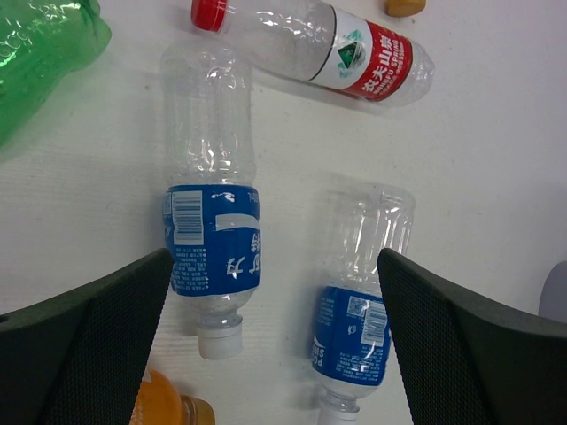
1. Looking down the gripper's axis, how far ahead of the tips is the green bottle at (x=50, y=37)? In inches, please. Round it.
5 inches.
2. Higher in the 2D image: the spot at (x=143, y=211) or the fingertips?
The spot at (x=143, y=211).
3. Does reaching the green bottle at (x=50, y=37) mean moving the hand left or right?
Left.
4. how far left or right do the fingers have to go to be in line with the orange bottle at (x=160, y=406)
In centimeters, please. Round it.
Left: 7 centimeters.
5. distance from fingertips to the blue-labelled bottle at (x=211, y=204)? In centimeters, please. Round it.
8 centimeters.
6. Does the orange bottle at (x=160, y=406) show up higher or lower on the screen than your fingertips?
Lower.
